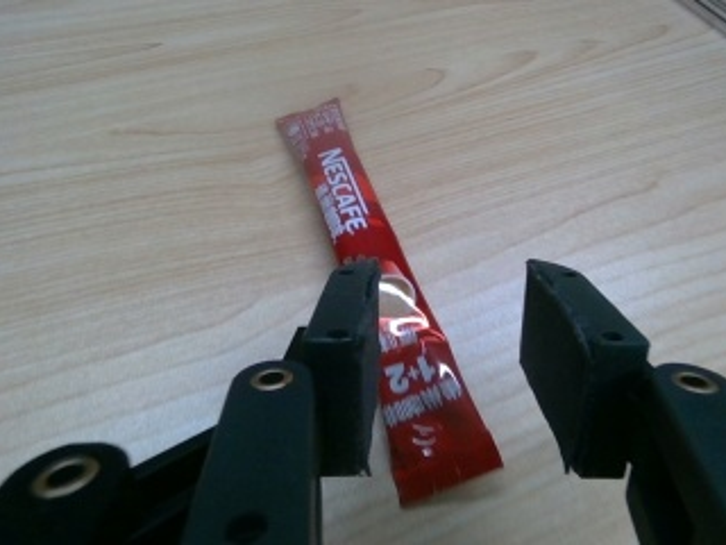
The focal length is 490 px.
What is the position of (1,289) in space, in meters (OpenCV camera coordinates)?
(-0.109, 0.005, 0.157)

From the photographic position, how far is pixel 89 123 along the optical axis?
20.1cm

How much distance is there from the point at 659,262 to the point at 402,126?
11.1 centimetres

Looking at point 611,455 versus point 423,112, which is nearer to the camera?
point 611,455

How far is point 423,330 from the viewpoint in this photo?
13.8cm

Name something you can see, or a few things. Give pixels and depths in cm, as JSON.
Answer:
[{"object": "sachet", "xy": [361, 228], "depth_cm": 16.0}]

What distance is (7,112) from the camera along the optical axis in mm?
205

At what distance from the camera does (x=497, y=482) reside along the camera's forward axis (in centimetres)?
12.3

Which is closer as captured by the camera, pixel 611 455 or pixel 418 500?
pixel 611 455

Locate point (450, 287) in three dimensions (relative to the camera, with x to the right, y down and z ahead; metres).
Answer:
(0.028, 0.005, 0.157)

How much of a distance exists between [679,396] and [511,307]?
90mm

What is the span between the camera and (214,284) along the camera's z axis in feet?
0.518

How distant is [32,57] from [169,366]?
0.566 ft

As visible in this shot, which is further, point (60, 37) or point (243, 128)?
point (60, 37)

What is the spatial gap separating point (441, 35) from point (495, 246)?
13.3 cm

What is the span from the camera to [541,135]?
0.199 meters

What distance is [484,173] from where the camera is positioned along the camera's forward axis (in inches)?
7.34

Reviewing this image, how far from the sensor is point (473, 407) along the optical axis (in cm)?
12.3
